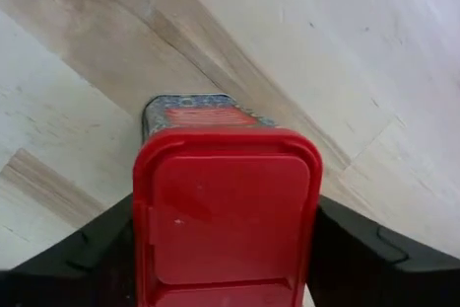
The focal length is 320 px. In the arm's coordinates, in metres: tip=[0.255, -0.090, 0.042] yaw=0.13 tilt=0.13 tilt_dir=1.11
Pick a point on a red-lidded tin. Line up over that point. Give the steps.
Red-lidded tin: pixel (228, 176)
Where the gripper would land: (225, 203)
Error right in the image ≈ -0.005 m
Error up in the image ≈ 0.021 m
Image right, in the arm's axes = (cos(yaw), sin(yaw)) = (cos(0.13), sin(0.13)) = (0.992, 0.130)
Image up, in the arm's axes = (-sin(yaw), cos(yaw)) = (-0.130, 0.992)
Move = error right × image right + error up × image up = -0.005 × (0.992, 0.130) + 0.021 × (-0.130, 0.992) = (-0.008, 0.020) m
Goal = tip + move = (0.255, -0.090) + (-0.008, 0.020) = (0.247, -0.070) m
Distance to move = √((-0.008)² + 0.020²) = 0.022 m
Lined up before moving (within 0.02 m)? 0.022 ≥ 0.02, so no
